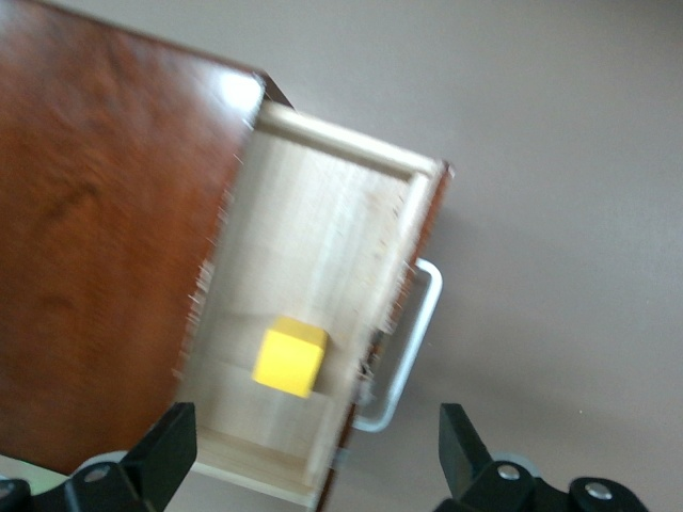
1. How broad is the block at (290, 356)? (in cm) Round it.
5
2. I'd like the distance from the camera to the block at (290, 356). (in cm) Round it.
35
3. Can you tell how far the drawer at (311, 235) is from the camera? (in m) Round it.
0.39
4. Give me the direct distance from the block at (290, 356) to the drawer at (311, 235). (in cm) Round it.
11
